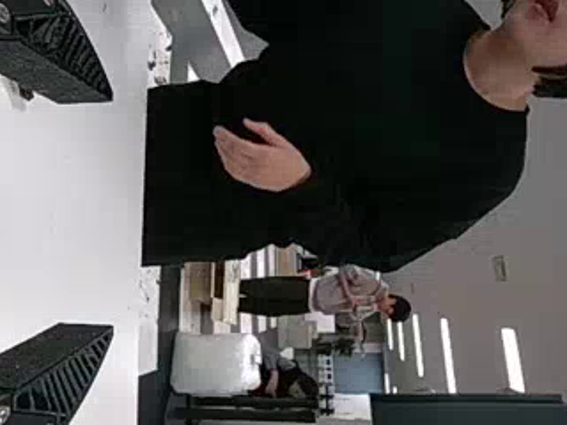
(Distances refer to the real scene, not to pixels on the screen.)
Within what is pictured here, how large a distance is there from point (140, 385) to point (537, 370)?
332.2cm

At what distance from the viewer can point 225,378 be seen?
7.393ft

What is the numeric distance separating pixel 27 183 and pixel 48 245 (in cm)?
7.3

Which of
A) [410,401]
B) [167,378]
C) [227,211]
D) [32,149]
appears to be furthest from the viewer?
[167,378]

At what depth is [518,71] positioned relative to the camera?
2.133ft

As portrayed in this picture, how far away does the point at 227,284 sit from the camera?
3.091 metres

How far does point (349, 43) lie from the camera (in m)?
0.685

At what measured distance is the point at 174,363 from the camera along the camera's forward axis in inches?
92.56

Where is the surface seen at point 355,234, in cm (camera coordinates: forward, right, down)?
(73.0, 13.2, 4.1)

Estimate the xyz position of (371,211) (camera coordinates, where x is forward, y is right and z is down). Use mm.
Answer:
(744, 164, -2)

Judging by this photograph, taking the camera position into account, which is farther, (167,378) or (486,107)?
(167,378)

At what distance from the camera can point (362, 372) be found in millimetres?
12679

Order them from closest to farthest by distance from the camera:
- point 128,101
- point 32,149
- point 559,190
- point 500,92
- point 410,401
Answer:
point 32,149 → point 128,101 → point 500,92 → point 410,401 → point 559,190

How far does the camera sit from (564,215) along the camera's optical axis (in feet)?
9.774

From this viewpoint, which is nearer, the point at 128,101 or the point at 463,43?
the point at 128,101

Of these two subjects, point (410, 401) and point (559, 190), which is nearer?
point (410, 401)

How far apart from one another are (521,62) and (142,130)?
2.076 feet

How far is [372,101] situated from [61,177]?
50.6 centimetres

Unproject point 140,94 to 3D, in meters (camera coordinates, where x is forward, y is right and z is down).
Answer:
(0.654, -0.250, -0.206)

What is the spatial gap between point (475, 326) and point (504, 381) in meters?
0.834

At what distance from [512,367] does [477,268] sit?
1.231 meters

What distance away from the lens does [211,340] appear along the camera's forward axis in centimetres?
237.7

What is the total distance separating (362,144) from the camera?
0.689 meters
